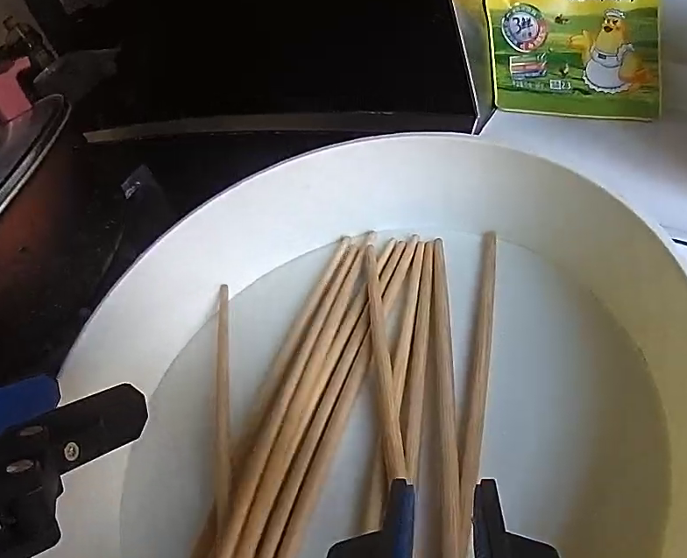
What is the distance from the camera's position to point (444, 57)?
1.167 ft

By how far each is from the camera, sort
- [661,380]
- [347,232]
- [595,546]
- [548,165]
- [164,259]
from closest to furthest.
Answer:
[595,546], [661,380], [548,165], [164,259], [347,232]

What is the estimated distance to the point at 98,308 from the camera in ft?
0.869

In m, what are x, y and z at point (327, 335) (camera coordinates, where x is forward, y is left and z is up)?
(0.264, 0.008, -0.027)

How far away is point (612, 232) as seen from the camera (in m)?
0.199

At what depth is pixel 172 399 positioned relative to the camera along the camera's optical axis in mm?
283

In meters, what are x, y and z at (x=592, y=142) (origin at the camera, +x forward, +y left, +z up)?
(0.343, -0.169, 0.102)

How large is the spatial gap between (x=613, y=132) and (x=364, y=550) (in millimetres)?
353

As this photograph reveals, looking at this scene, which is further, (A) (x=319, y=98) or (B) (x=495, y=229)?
(A) (x=319, y=98)

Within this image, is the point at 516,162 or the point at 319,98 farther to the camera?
the point at 319,98

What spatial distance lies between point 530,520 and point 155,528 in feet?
0.581

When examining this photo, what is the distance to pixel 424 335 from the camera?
244 millimetres

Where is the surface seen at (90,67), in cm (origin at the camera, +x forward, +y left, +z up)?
(62.3, 34.1, 29.0)

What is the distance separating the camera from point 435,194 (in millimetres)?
272

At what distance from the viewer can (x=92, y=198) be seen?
0.319 m

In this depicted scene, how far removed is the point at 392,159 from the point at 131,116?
48.2cm

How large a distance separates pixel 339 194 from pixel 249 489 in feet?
0.519

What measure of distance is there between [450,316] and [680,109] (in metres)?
0.253

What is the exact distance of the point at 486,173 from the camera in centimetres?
24.7

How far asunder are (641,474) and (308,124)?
39.7cm

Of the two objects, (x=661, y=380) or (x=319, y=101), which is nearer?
(x=661, y=380)

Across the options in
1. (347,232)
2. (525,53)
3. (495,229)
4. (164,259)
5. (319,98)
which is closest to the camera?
(495,229)

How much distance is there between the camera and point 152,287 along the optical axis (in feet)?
0.935
